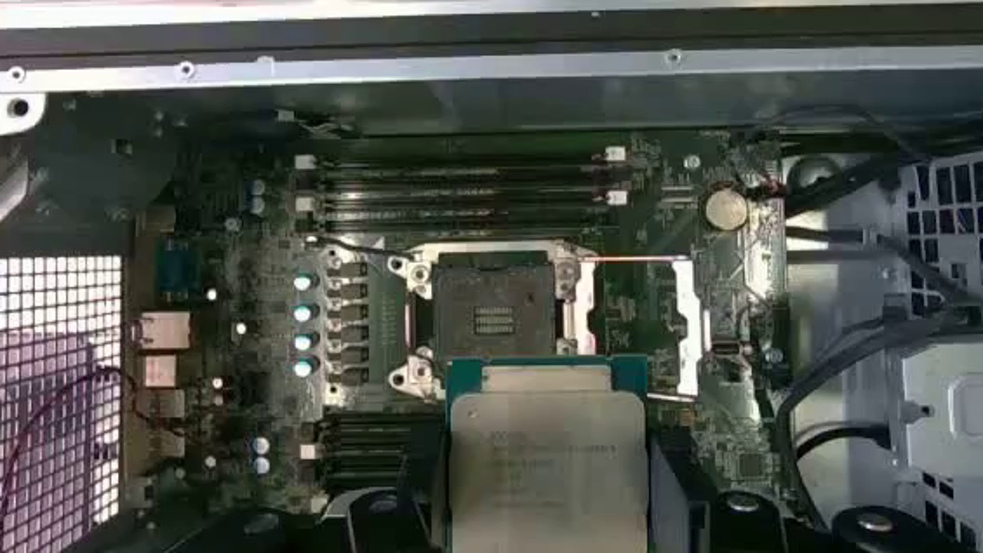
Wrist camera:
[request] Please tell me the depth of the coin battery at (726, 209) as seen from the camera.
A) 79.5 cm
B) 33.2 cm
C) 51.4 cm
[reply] B)
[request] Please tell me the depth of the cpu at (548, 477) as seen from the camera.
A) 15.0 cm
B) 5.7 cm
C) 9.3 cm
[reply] A)
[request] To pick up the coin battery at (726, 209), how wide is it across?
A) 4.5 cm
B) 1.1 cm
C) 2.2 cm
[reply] C)
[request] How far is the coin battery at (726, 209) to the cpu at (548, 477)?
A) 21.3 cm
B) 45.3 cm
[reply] A)
